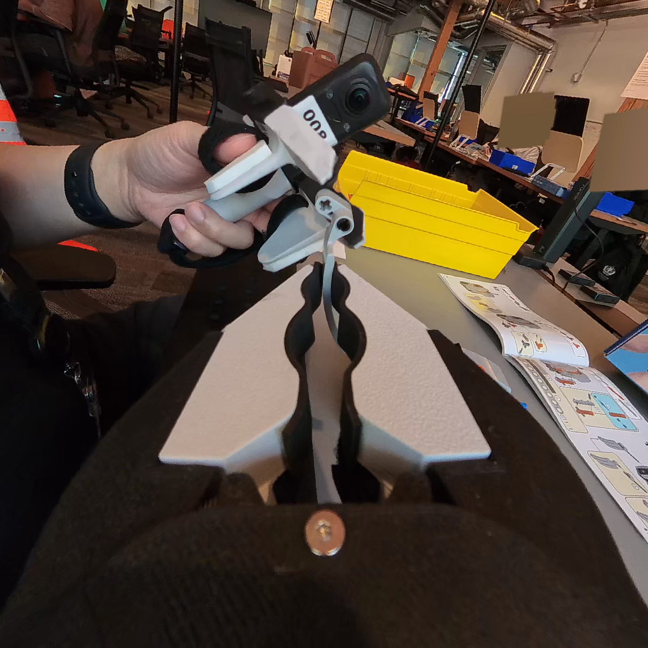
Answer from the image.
Less than 50 millimetres between the lens and pixel <403, 371>? Yes or no?

no

Is pixel <499, 548> less than 100 millimetres away from where the picture was taken? Yes or no?

yes

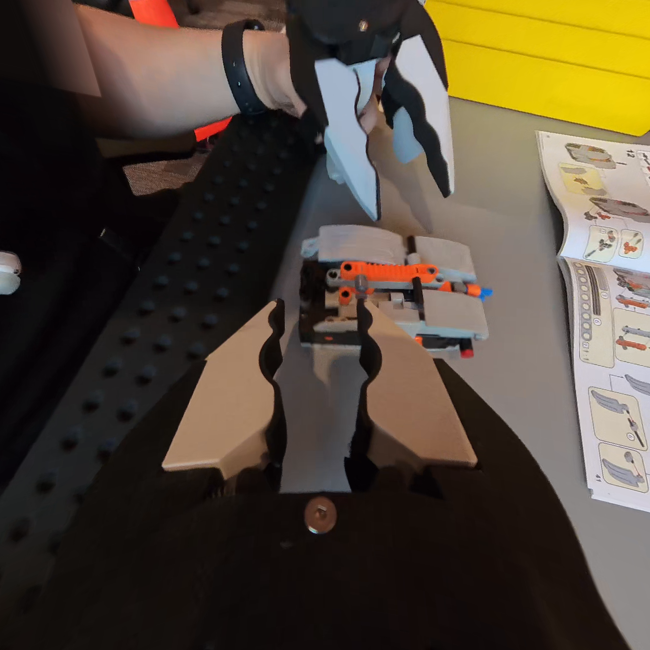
Less than 71 millimetres between the lens and pixel <85, 396>? Yes or no?

no

Is pixel <16, 352> less than 74 millimetres away from where the picture was taken? Yes or no?

no

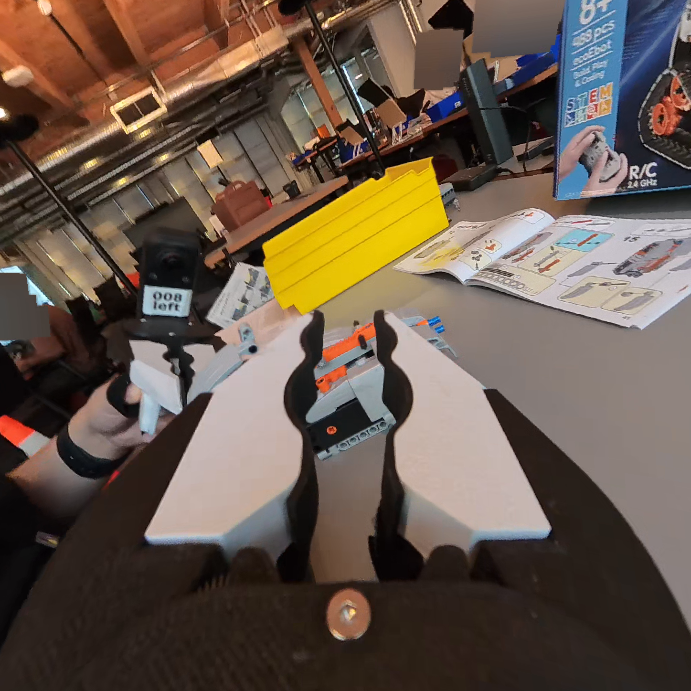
Less than 100 millimetres between the lens and pixel <579, 343>? Yes or no?

no

Is pixel <653, 219> less than 200 millimetres away from where the picture was taken? Yes or no?

no

